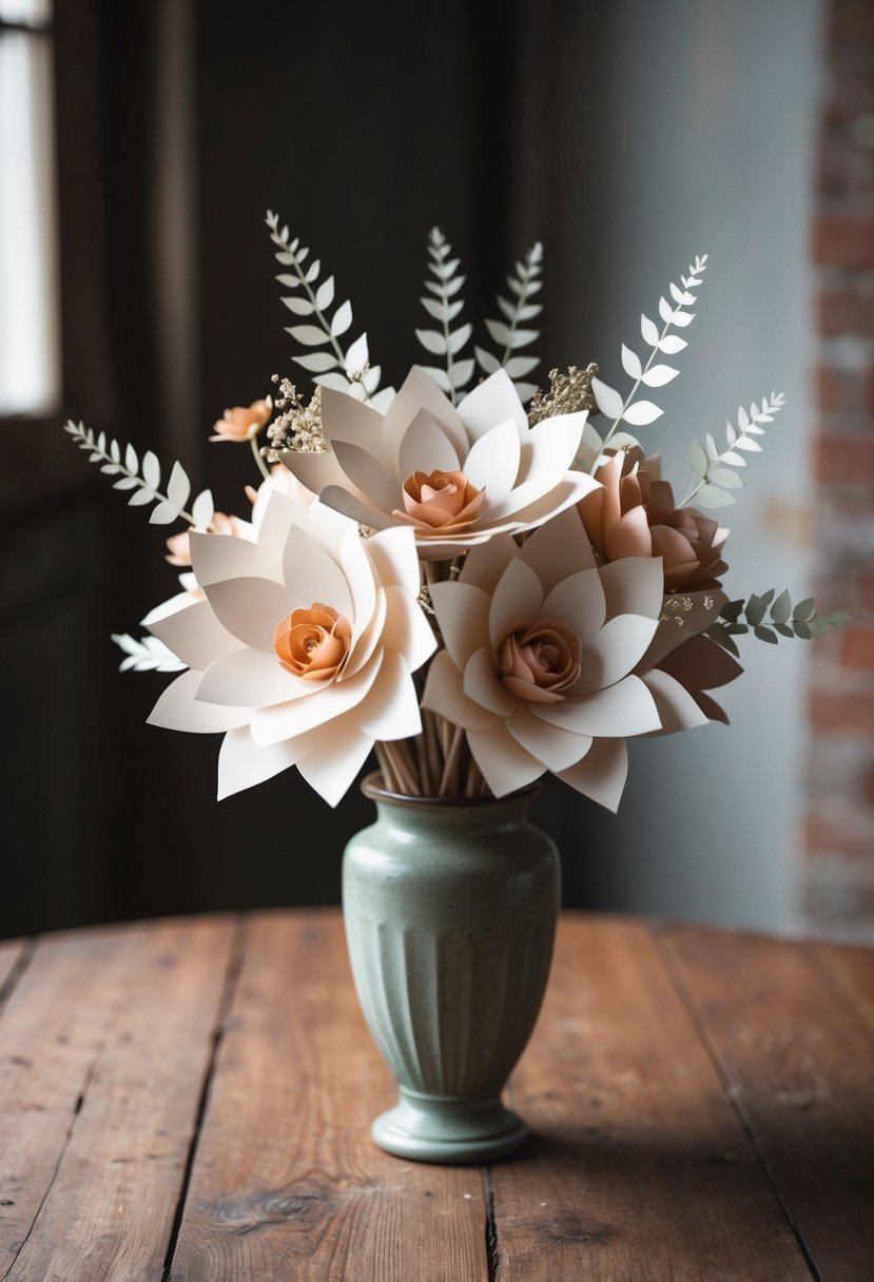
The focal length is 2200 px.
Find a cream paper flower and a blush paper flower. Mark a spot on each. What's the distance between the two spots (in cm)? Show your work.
Cream paper flower: pixel (445, 463), depth ≈ 133.6 cm
Blush paper flower: pixel (297, 646), depth ≈ 128.6 cm
Difference in the image plane ≈ 14.1 cm
Depth difference = 133.6 - 128.6 = 5.0 cm
Straight-line distance = √(difference in the image plane² + depth difference²) = √(14.1² + 5.0²) = 15.0 cm
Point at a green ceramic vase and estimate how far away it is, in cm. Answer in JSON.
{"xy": [451, 960], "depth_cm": 136.7}
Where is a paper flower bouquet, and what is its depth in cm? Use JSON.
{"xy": [451, 561], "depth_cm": 135.8}
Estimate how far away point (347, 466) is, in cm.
130.6
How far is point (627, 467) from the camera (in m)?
1.328
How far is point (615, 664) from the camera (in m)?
1.292
